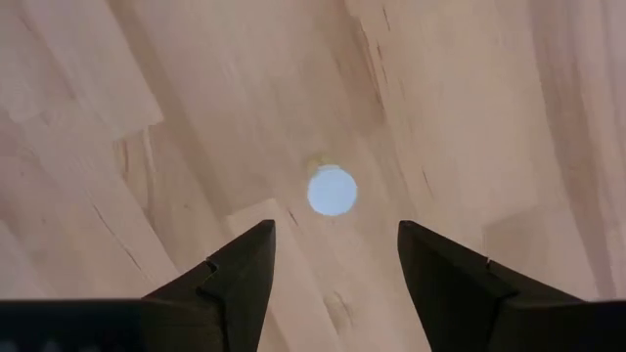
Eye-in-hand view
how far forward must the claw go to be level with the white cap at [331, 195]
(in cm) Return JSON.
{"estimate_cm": 5.7}

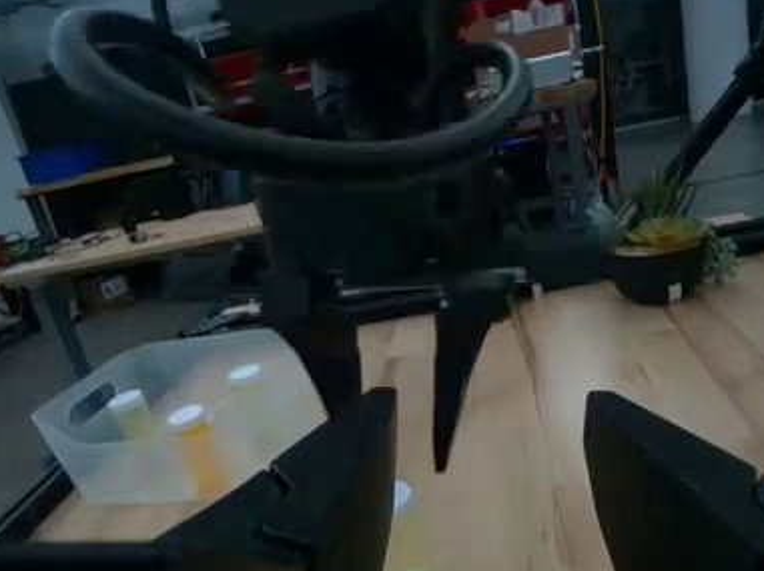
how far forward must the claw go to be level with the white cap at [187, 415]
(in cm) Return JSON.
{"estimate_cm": 31.6}

